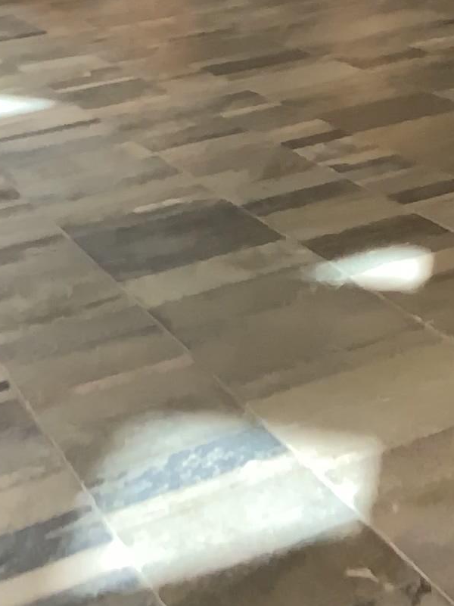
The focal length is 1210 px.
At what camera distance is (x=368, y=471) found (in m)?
2.66

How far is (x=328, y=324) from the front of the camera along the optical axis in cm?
334

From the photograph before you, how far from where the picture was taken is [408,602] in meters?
2.27

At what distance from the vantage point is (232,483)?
267cm

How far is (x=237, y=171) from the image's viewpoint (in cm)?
454

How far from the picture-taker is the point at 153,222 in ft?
13.6

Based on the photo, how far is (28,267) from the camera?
12.7 ft

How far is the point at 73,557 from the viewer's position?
2.48 m

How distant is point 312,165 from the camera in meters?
4.53
